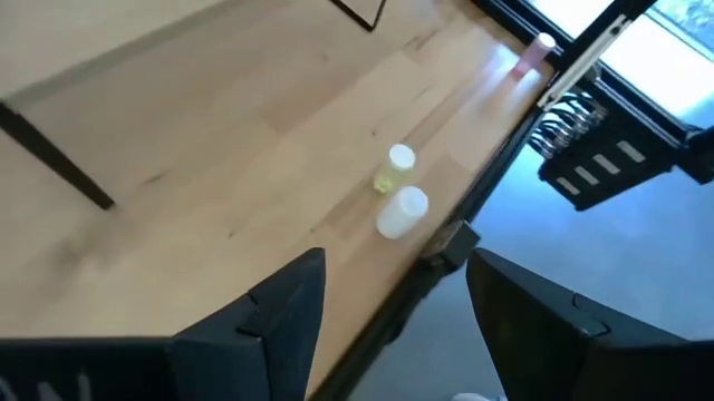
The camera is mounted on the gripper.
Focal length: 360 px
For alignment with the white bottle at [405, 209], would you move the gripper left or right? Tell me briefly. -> Hmm, right.
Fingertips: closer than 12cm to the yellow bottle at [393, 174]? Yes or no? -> no
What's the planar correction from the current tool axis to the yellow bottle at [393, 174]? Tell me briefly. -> It's 2.2cm to the right and 4.1cm down.
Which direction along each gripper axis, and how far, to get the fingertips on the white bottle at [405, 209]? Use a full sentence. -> The gripper should go 2.9cm to the right, 6.0cm down and 20.7cm forward.
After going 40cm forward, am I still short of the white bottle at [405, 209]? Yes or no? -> no
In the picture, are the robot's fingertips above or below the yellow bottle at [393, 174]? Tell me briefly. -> In the picture, the robot's fingertips are below the yellow bottle at [393, 174].
